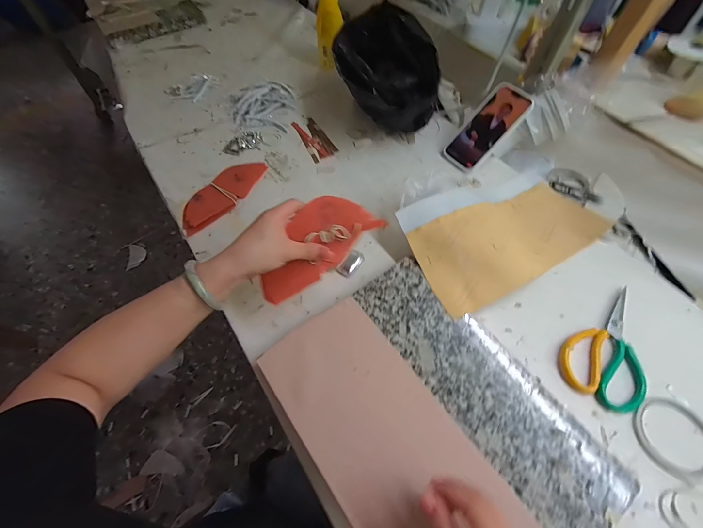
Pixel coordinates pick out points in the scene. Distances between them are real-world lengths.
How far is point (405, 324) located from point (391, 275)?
3.16 inches

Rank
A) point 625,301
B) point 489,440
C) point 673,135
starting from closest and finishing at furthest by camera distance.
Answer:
1. point 489,440
2. point 625,301
3. point 673,135

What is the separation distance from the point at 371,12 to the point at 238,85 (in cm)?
38.3

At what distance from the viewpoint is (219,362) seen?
113.1 cm

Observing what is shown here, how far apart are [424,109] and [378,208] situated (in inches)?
8.62

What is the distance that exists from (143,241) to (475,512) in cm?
159.3

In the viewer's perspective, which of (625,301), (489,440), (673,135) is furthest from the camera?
(673,135)

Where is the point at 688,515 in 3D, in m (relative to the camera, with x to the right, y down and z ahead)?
(0.379, 0.283, 0.351)

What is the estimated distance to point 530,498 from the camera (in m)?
0.34

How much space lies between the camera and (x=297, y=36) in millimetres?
936

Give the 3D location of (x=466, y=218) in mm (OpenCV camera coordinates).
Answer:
(185, -74, 502)

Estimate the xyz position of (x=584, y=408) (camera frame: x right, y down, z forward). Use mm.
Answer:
(305, 189, 408)

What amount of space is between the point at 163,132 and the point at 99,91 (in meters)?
1.99

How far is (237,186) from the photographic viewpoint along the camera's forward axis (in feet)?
1.98

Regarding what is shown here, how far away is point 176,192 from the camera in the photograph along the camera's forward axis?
59.6 centimetres

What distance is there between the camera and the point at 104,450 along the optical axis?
98.8 centimetres

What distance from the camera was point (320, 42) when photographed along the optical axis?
0.79 meters

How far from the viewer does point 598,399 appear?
16.17 inches

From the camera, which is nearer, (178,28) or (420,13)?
(420,13)

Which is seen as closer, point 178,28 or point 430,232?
point 430,232

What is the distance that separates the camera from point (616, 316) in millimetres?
468

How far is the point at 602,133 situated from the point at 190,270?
0.76 m

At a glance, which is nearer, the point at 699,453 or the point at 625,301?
the point at 699,453
